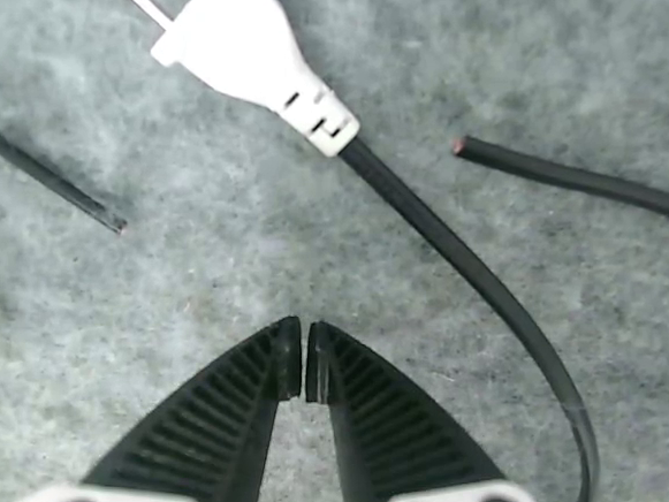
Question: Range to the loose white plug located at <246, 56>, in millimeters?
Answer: 94

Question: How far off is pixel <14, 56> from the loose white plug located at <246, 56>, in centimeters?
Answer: 5.0

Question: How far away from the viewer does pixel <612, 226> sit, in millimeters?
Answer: 114

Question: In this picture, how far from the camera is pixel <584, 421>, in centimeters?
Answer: 11.8

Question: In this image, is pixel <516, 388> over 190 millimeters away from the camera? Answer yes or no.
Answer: No

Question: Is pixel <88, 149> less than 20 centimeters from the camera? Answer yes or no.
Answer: Yes

